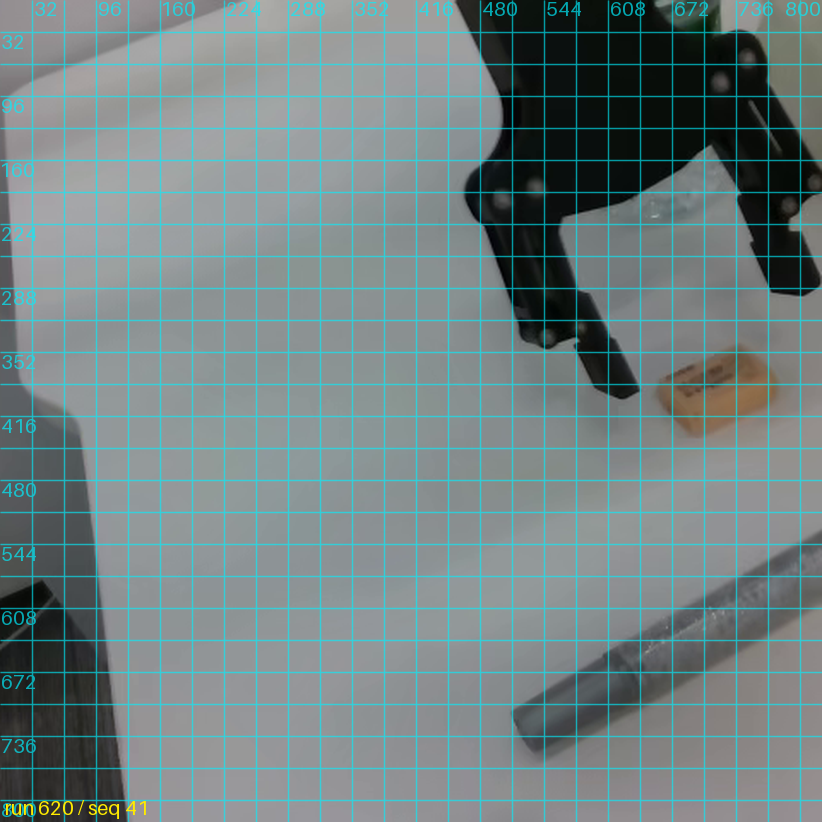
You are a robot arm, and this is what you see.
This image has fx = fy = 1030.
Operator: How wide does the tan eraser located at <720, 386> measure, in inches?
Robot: Roughly 1 inch
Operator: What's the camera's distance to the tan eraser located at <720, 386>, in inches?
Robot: Roughly 14 inches
